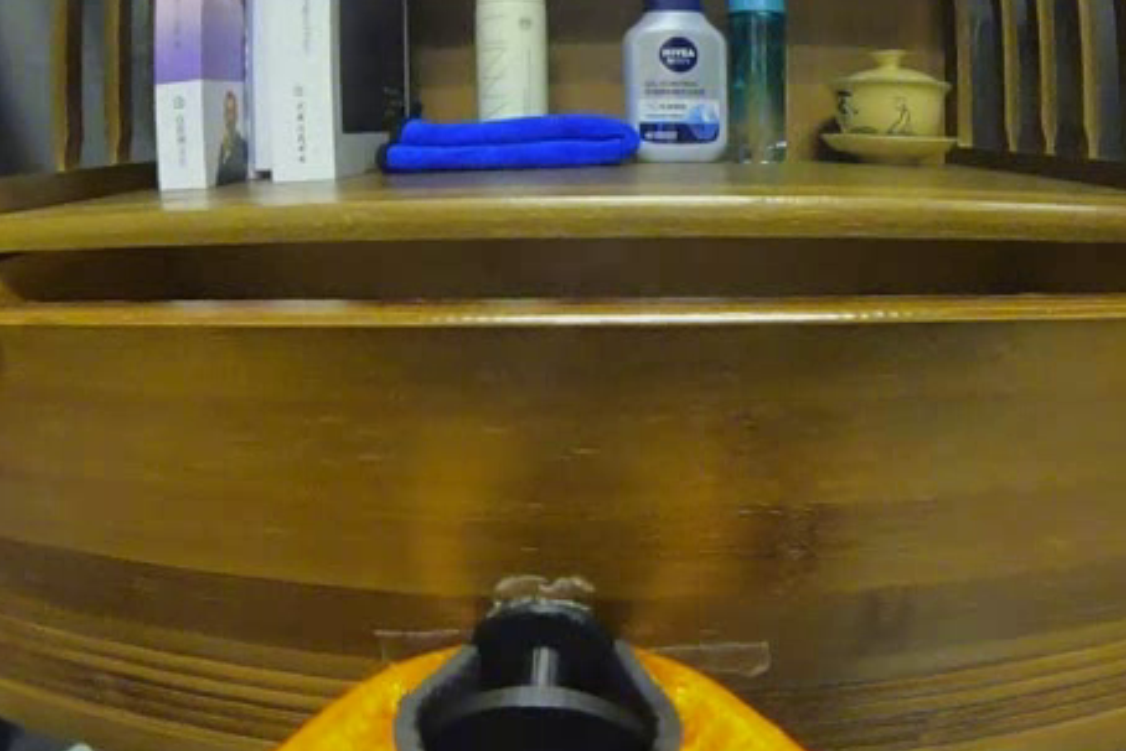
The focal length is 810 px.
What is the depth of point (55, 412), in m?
0.143
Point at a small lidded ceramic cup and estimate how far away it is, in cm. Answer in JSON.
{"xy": [891, 102], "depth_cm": 45.1}
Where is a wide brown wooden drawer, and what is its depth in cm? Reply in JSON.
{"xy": [591, 479], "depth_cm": 13.8}
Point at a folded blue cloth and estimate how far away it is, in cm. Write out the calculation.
Pixel: (514, 142)
Opposite edges: (387, 147), (637, 139)
Apparent size = sqrt((637 - 387)^2 + (147 - 139)^2) = 250 px
Actual size: about 13.2 cm
Depth = focal length * actual size / apparent size = 810 * 13.2 / 250 = 42.8 cm
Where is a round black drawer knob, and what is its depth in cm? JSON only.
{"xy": [541, 724], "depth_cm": 10.7}
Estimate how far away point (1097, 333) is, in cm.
12.6
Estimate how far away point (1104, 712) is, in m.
0.149
